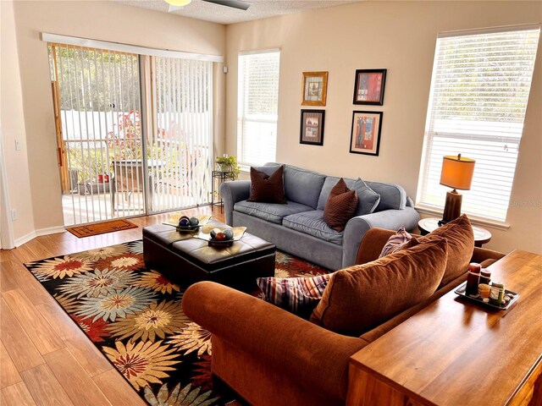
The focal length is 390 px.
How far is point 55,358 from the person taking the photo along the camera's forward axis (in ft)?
7.93

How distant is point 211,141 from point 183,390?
4.44 metres

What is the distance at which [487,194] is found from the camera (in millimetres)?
3535

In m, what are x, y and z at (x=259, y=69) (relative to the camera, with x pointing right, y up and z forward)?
(-0.16, 1.90, 5.55)

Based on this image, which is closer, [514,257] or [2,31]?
[514,257]

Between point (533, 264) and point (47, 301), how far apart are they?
3.40 metres

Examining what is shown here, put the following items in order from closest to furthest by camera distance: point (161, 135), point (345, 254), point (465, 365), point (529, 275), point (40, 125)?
point (465, 365), point (529, 275), point (345, 254), point (40, 125), point (161, 135)

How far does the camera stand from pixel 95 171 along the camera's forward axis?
16.1 ft

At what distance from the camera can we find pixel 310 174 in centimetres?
474

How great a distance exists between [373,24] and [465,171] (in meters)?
1.95

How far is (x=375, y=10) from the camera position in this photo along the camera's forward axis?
13.5ft

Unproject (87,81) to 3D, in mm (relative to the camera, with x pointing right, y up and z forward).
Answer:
(-2163, 1434, 4609)

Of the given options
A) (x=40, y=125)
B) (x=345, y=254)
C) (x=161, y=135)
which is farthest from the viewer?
(x=161, y=135)

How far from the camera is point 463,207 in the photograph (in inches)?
146

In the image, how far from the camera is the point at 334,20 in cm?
450

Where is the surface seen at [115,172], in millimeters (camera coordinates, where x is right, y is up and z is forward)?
(-2031, 404, 5105)

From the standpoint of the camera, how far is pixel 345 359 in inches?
52.9

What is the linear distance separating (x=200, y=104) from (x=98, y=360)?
13.8 feet

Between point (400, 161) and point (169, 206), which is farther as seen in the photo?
point (169, 206)

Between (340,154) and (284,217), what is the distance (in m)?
1.10

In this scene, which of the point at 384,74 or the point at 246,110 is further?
the point at 246,110

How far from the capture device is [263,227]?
443cm

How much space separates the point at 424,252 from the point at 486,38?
260 cm
